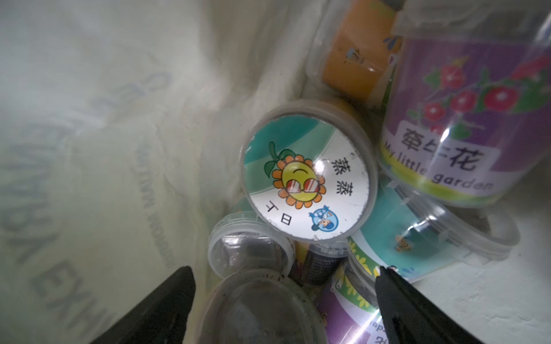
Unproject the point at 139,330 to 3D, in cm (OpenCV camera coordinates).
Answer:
(-4.8, 5.1, 6.6)

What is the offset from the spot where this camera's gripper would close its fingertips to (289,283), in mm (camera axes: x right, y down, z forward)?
(6, 28, 48)

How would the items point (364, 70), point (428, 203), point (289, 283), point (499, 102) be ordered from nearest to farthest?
point (499, 102) → point (428, 203) → point (364, 70) → point (289, 283)

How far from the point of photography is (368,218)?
0.359ft

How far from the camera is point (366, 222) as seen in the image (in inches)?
4.52

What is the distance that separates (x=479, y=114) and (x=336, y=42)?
0.08 meters

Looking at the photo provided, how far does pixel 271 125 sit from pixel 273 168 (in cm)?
2.3

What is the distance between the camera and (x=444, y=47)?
0.06 m

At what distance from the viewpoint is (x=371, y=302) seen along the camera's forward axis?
0.12 meters

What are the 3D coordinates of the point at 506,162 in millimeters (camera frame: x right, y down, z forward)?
(75, -2, 64)

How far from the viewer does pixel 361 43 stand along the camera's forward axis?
0.11m

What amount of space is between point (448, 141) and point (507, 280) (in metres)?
0.10

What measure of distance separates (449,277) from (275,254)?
0.12 m

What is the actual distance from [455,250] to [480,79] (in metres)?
0.07

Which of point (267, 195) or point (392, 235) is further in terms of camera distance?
point (267, 195)

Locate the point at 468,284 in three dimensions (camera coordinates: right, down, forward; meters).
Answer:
(0.115, 0.066, 0.118)

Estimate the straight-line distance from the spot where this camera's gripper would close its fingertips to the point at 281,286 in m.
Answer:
0.05

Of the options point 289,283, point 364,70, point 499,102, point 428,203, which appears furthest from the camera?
point 289,283

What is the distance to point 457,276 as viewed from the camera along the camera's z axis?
0.397 ft

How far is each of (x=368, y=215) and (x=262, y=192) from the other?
63 millimetres

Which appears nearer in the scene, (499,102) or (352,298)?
(499,102)

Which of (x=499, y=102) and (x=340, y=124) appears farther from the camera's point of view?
(x=340, y=124)

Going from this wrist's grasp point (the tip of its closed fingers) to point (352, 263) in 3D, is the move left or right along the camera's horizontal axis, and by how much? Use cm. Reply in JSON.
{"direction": "right", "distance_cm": 5.1}

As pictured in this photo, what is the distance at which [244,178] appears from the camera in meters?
0.13

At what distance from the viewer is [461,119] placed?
6.4 cm

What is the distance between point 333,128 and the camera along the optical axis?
9.4cm

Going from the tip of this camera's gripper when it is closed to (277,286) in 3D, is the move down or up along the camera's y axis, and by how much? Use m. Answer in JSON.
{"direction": "down", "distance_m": 0.025}
